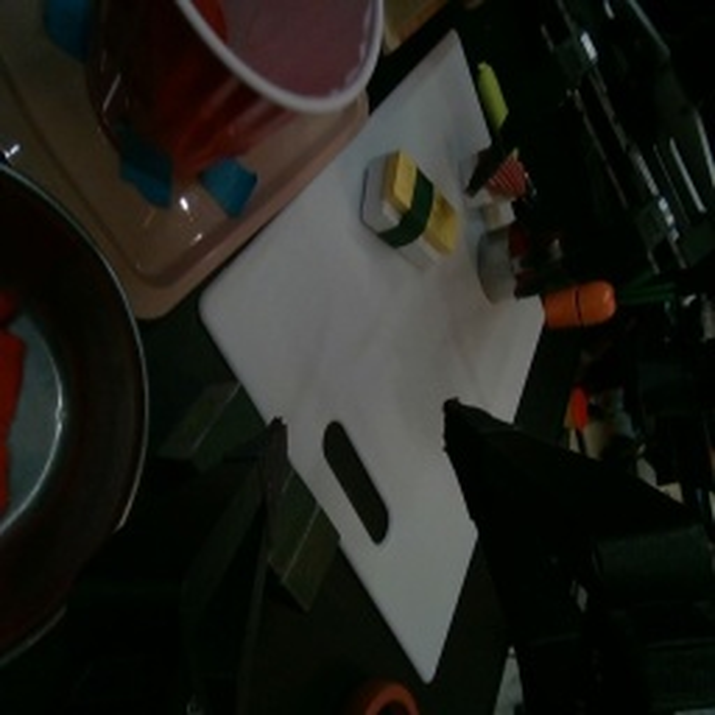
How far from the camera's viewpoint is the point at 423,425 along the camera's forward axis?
34.8cm

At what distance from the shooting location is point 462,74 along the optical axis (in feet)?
1.403

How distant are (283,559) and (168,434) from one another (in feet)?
0.238

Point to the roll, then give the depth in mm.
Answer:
(414, 202), 300 mm

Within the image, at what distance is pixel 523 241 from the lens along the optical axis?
1.321 feet

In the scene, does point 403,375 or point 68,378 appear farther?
point 403,375

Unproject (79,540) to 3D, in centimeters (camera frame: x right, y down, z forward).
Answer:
(-9.7, 4.7, 15.1)

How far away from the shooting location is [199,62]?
13.4 cm

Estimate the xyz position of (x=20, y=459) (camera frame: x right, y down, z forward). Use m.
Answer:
(-0.129, 0.028, 0.165)

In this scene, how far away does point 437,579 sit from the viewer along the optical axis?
35.3cm

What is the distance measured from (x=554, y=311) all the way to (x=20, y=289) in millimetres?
518

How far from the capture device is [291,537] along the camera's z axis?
0.218 meters

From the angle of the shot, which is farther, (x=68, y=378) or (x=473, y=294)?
(x=473, y=294)

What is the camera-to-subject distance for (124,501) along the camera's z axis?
150 mm

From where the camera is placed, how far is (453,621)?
36.8cm

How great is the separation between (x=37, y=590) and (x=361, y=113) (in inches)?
10.84

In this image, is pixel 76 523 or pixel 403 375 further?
pixel 403 375

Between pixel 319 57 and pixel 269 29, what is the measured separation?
0.125 ft
